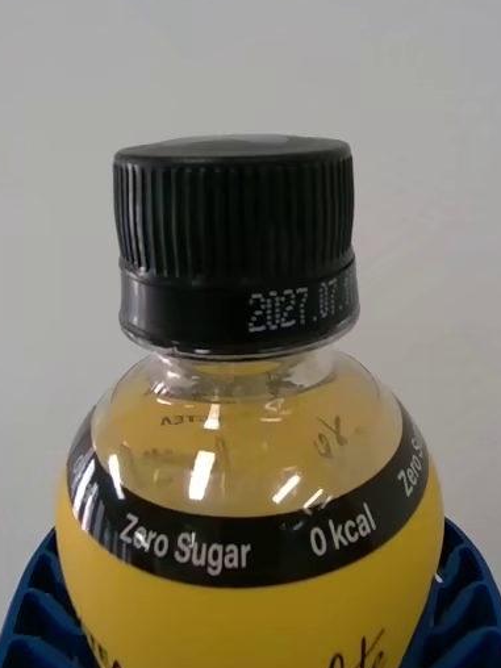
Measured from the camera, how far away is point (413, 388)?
237 mm

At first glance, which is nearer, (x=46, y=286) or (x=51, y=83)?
(x=51, y=83)

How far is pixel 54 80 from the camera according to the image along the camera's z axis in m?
0.31

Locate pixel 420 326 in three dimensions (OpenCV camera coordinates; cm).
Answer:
(7.5, -0.3, 22.9)

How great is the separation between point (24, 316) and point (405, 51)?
288 mm

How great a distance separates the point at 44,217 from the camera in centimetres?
33.6

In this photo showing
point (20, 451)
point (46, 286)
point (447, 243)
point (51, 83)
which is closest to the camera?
point (447, 243)

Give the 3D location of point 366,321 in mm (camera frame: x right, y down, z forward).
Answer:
(54, -6, 240)

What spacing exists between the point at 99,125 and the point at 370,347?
0.667 feet

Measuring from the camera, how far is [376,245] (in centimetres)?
23.2

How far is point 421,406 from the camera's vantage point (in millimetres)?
238

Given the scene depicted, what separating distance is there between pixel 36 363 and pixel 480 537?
295mm

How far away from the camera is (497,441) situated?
22.5 cm

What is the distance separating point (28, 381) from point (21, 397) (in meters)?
0.01

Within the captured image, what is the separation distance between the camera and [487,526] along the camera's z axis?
237 mm

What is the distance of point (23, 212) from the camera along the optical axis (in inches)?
13.53

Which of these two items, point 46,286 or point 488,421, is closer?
point 488,421
